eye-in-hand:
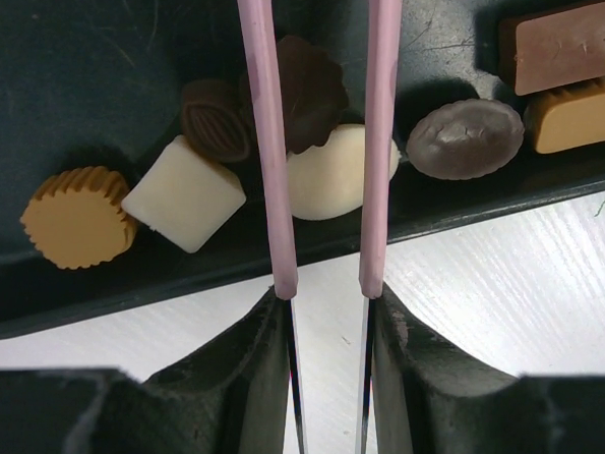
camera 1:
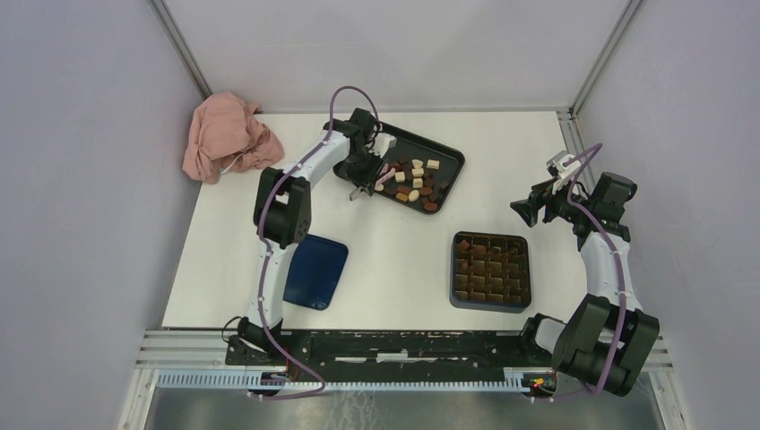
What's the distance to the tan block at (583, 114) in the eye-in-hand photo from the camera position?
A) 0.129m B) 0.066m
A
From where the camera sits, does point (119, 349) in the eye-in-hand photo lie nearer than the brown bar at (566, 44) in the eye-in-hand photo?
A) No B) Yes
A
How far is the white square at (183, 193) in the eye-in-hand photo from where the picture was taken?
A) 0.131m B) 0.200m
A
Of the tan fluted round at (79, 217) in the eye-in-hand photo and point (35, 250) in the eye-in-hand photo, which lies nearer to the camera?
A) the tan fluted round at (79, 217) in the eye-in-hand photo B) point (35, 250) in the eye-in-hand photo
A
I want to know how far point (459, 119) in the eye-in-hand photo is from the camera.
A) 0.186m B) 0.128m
B
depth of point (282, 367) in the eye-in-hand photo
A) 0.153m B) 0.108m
B
